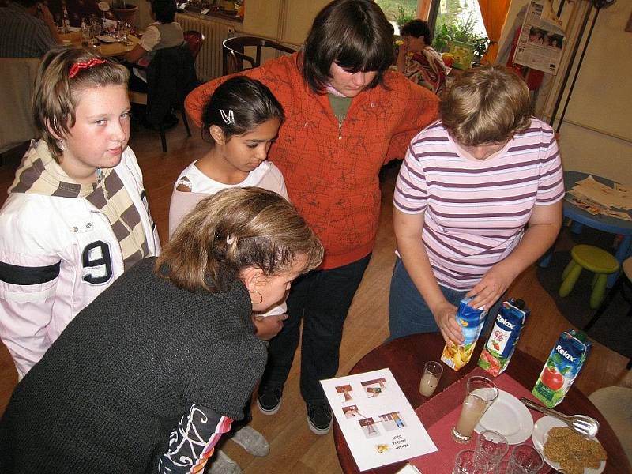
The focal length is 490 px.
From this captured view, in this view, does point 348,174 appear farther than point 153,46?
No

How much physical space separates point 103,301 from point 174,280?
0.50ft

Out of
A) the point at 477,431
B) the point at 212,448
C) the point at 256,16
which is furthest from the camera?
the point at 256,16

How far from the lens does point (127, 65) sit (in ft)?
14.2

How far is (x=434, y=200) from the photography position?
57.8 inches

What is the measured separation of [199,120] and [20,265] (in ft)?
2.32

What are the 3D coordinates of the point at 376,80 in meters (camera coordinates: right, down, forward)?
(0.19, -0.48, 1.49)

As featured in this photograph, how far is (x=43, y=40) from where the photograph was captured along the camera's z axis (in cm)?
339

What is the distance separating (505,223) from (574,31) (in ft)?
10.8

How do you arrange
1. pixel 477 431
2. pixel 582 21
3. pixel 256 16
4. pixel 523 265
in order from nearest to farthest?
pixel 477 431 < pixel 523 265 < pixel 582 21 < pixel 256 16

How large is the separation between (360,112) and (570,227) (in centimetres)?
334

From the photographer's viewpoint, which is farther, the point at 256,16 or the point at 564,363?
the point at 256,16

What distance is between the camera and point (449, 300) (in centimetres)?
166

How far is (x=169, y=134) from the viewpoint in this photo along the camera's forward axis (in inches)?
190

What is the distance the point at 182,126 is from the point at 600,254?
3.98 metres

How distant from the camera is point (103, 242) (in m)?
1.26

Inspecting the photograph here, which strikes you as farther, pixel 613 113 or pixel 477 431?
pixel 613 113

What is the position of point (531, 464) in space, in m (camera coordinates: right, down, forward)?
(0.52, 0.55, 1.17)

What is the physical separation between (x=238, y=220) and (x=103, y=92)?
50 cm

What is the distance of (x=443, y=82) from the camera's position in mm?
3982

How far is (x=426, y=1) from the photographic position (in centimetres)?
494

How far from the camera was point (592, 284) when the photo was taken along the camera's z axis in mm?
3342

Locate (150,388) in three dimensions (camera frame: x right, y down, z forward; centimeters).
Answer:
(-31, 29, 92)
